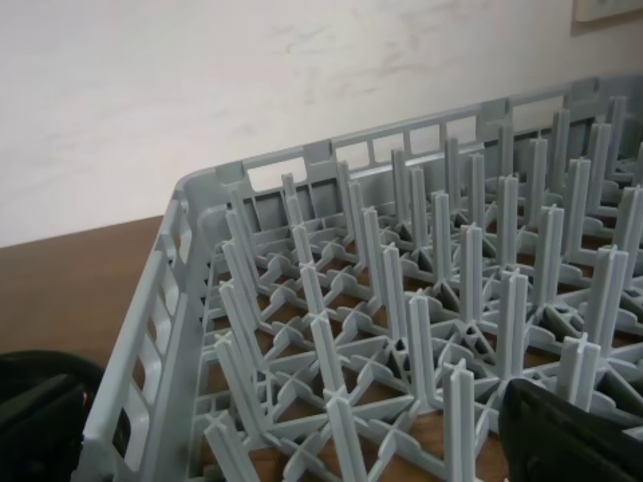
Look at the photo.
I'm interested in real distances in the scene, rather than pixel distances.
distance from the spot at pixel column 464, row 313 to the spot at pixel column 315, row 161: 23.1cm
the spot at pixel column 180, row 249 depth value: 36.9cm
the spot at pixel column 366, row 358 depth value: 29.6cm
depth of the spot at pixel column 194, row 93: 55.4cm
